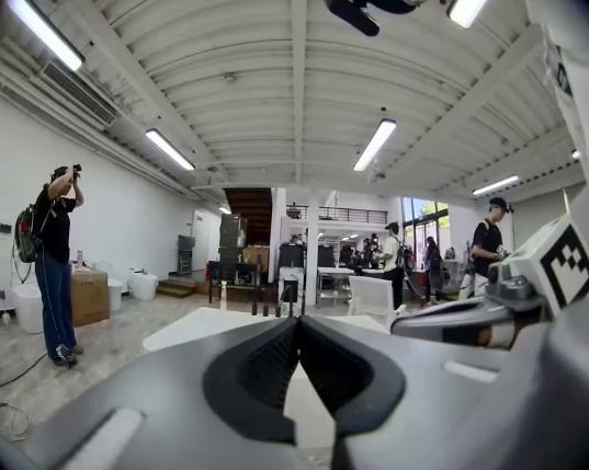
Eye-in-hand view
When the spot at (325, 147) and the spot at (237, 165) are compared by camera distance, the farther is the spot at (237, 165).
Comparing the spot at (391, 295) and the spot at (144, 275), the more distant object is the spot at (144, 275).
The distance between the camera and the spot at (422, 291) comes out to 3.2 m.
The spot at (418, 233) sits 6.5 m from the camera.
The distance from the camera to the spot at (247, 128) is 2.1 m.
